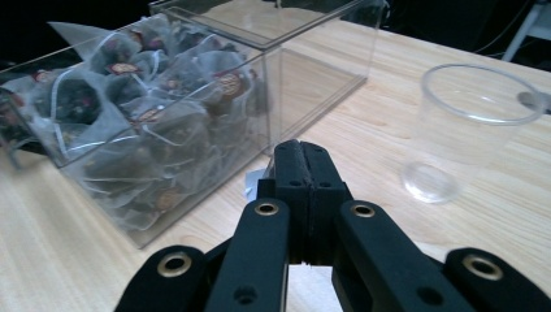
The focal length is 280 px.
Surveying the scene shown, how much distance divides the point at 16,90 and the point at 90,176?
0.119 metres

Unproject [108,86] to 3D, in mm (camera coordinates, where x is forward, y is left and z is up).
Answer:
(199, 118, 49)

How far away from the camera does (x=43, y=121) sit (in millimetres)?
192

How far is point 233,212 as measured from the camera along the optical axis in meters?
0.232

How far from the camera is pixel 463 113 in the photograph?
0.166 meters

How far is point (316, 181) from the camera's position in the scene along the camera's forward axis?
8.6 centimetres

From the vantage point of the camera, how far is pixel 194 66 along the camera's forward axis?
0.648 feet

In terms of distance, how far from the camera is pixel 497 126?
165 millimetres

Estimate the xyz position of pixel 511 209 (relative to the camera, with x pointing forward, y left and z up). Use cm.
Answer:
(22.6, -19.0, -4.4)

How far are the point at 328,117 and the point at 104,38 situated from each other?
0.220 m

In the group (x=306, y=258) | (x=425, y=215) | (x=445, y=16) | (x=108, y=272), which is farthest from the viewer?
(x=445, y=16)

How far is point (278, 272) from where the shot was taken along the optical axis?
0.053 metres

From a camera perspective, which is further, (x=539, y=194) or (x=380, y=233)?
(x=539, y=194)

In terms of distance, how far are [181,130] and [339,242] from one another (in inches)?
5.64

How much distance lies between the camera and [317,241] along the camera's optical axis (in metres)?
0.083

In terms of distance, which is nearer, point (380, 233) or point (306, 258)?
point (380, 233)

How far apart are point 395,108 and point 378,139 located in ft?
0.202

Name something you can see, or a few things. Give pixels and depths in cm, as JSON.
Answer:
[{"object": "box", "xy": [312, 59], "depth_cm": 25.0}]
